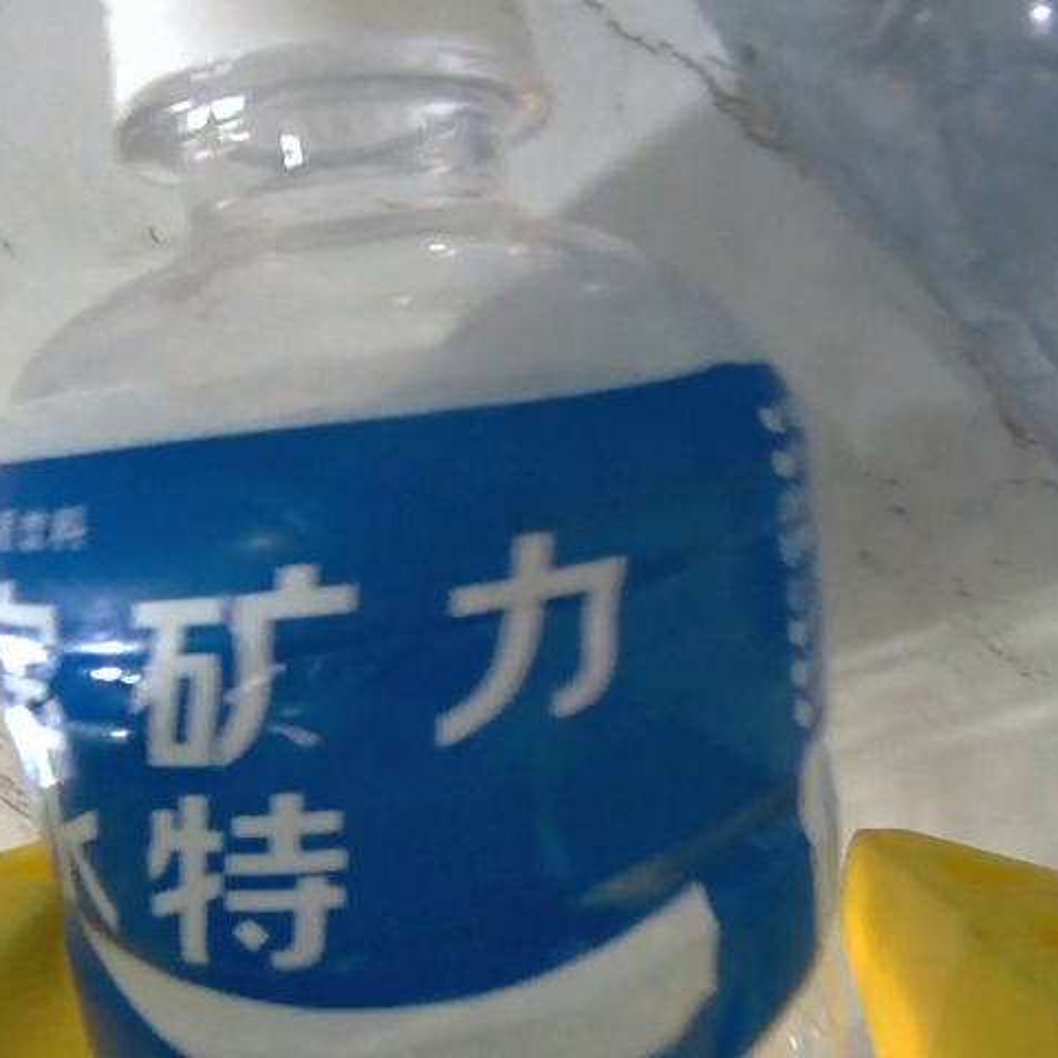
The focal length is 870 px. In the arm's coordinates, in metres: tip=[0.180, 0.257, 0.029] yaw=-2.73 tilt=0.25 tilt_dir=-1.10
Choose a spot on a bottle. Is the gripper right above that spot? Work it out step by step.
Bottle: at (419, 664)
Spot straight below the gripper: (513, 785)
Gap right in the image ≈ -0.005 m
Gap up in the image ≈ 0.033 m
Image right, in the arm's axes = (cos(yaw), sin(yaw)) = (cos(-2.73), sin(-2.73)) = (-0.916, -0.400)
Image up, in the arm's axes = (-sin(yaw), cos(yaw)) = (0.400, -0.916)
Move = gap right × image right + gap up × image up = -0.005 × (-0.916, -0.400) + 0.033 × (0.400, -0.916) = (0.018, -0.028) m
New position = tip + move = (0.180, 0.257) + (0.018, -0.028) = (0.198, 0.229) m
Length of the move = √(0.018² + (-0.028)²) = 0.033 m
Lined up (within 0.02 m)? 0.033 ≥ 0.02, so no
